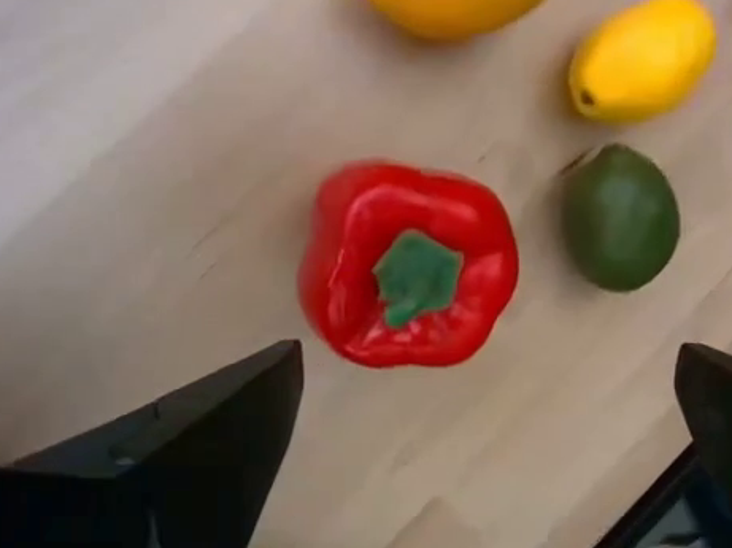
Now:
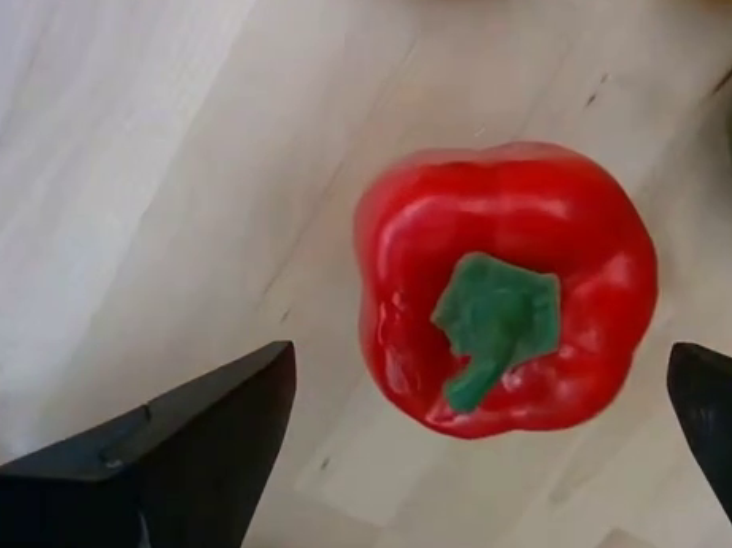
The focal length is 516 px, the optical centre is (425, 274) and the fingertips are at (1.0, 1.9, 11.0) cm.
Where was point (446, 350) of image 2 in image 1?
[375, 296]
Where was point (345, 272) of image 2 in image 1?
[271, 243]
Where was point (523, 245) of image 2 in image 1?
[446, 231]
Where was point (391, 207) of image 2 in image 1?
[360, 187]
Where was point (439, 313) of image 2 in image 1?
[379, 267]
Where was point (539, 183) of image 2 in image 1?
[461, 195]
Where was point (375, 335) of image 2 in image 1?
[326, 278]
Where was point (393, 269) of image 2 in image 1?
[353, 230]
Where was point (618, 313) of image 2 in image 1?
[491, 291]
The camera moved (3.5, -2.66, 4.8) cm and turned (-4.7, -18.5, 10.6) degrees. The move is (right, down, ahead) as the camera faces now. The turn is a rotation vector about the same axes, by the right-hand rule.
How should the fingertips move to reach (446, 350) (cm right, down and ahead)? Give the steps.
In image 1: (375, 296)
Lens distortion: small
Without the rotation = (375, 296) rotated by (4.7, 18.5, -10.6) degrees = (544, 247)
Shift in y = 247 - 350 = -103 px
Pixels from centre = 247 - 274 = -27 px
Depth = (focal length * move down - pixels from centre * move ahead) / shift = (516 * (-2.66) - (-27) * 4.8) / (-103) = (-1372.56 - (-129.6)) / (-103) = -1242.96 / (-103) = 12.1 cm
Right of the camera = (x - centre x) * depth / focal length = (446 - 425) * 12.1 / 516 = 0.5 cm
Down from the camera = (y - centre y) * depth / focal length = (350 - 274) * 12.1 / 516 = 1.8 cm
From the fingertips = (right, down, depth) - fingertips = (0.5, 1.8, 12.1) - (1.0, 1.9, 11.0) = (-0.5, -0.1, 1.1) cm
Between the fingers? maybe
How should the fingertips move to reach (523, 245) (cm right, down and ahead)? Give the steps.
In image 1: (446, 231)
Lens distortion: small
Without the rotation = (446, 231) rotated by (4.7, 18.5, -10.6) degrees = (608, 164)
Shift in x = 608 - 523 = 85 px
Pixels from centre = 608 - 425 = 183 px
Depth = (focal length * move right - pixels from centre * move ahead) / shift = (516 * 3.5 - 183 * 4.8) / 85 = (1806 - 878.4) / 85 = 927.6 / 85 = 10.9 cm
Right of the camera = (x - centre x) * depth / focal length = (523 - 425) * 10.9 / 516 = 2.1 cm
Down from the camera = (y - centre y) * depth / focal length = (245 - 274) * 10.9 / 516 = -0.6 cm
From the fingertips = (right, down, depth) - fingertips = (2.1, -0.6, 10.9) - (1.0, 1.9, 11.0) = (1.1, -2.5, -0.1) cm
Between the fingers? no
